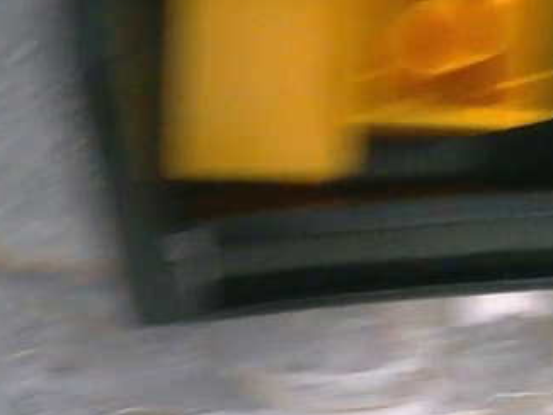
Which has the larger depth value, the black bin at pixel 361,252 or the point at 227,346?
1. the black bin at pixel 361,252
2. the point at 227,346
2. the point at 227,346
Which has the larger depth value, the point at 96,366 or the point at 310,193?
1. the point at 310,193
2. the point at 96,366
2. the point at 96,366
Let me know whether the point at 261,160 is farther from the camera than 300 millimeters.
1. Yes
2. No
2. No
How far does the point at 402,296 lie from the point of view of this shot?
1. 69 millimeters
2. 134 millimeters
2. 134 millimeters
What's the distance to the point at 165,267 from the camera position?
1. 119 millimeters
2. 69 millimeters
1. 119 millimeters
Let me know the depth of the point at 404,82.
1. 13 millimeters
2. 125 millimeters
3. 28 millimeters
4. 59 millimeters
2. 125 millimeters
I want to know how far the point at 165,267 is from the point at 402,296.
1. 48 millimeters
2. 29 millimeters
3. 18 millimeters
1. 48 millimeters
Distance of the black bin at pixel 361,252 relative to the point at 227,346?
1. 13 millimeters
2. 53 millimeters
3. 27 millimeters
2. 53 millimeters
